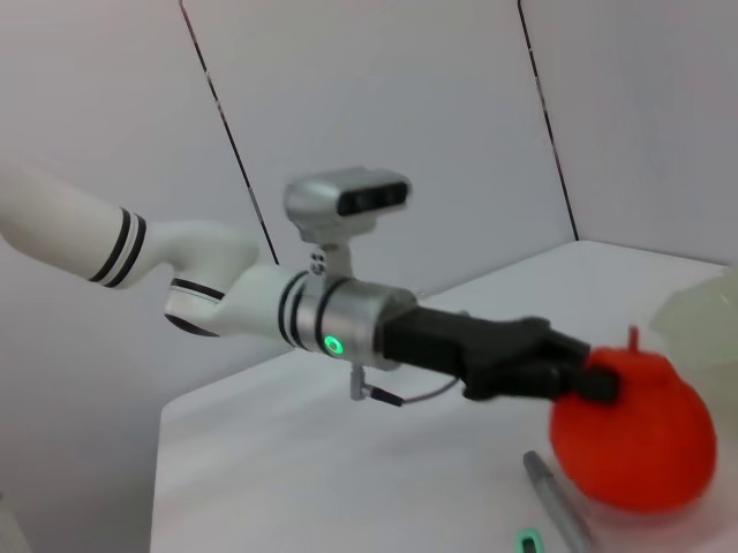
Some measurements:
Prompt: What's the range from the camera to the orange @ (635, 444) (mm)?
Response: 370 millimeters

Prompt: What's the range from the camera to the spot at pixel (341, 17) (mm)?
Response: 844 millimeters

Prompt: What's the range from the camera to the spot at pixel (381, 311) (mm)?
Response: 459 millimeters

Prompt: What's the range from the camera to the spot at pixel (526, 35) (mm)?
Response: 897 millimeters

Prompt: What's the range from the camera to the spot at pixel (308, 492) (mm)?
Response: 541 millimeters

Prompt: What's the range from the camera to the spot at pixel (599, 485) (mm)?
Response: 386 millimeters

